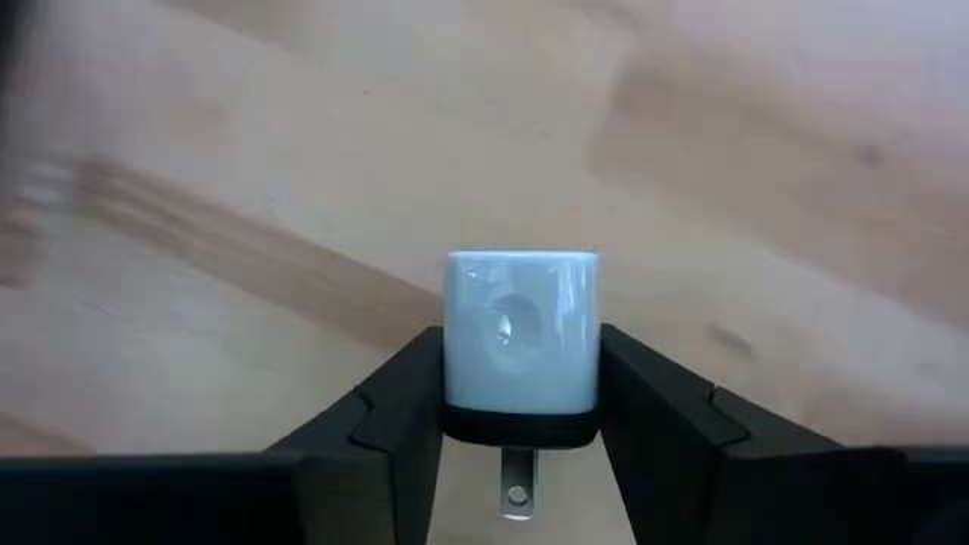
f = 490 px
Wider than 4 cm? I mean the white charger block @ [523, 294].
No

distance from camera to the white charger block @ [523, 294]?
8.8 cm

